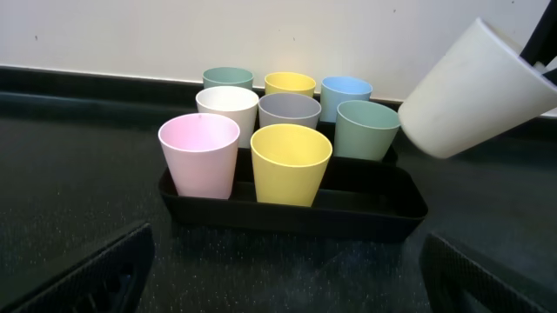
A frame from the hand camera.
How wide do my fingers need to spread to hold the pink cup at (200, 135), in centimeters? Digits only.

6.3

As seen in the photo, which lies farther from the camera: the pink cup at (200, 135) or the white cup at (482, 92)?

pink cup

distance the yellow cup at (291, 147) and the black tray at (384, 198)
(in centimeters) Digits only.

13.9

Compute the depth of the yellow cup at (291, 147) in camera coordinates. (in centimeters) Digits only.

29.3

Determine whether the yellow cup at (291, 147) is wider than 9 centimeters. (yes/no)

No

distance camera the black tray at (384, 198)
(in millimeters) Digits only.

340

